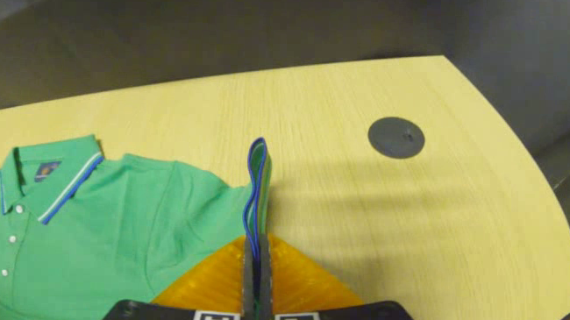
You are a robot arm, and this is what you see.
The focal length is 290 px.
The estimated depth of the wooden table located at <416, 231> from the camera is 18.8 centimetres.
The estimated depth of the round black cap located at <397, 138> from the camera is 24.9 centimetres.
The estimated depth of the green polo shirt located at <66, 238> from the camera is 18.4 centimetres.
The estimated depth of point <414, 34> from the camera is 29.3 centimetres.
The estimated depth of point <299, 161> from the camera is 24.3 centimetres.
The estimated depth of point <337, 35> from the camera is 29.2 centimetres.
